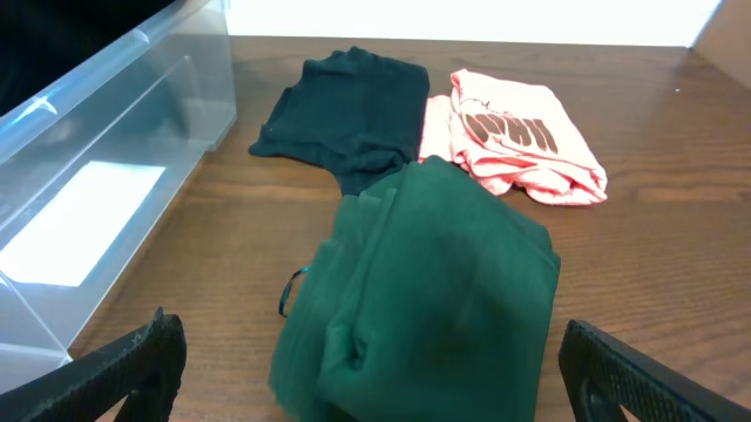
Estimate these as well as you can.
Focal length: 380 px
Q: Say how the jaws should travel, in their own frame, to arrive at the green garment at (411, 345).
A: 1.7 cm to the right; 5.5 cm down; 5.8 cm forward.
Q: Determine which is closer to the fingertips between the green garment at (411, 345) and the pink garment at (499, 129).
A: The green garment.
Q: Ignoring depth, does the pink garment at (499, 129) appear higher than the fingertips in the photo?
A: Yes.
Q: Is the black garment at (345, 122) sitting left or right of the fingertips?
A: Left.
